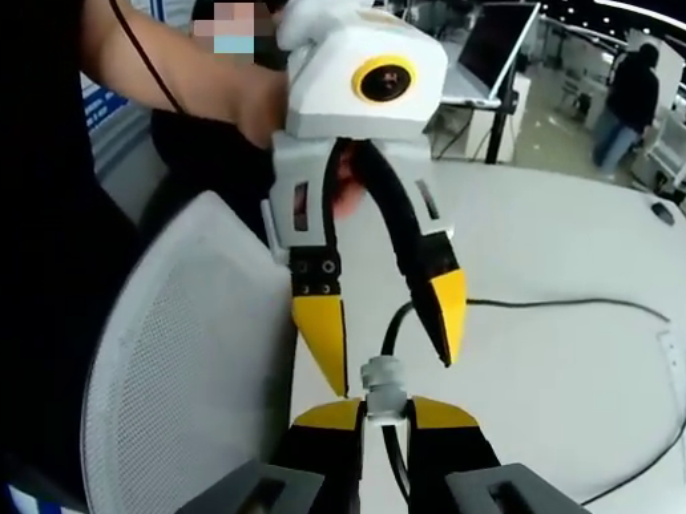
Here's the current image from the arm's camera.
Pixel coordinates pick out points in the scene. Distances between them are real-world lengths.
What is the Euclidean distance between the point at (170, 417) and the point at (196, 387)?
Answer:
~46 mm
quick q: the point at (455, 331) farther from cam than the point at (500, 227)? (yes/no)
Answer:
no
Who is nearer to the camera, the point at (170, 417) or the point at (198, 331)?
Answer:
the point at (170, 417)
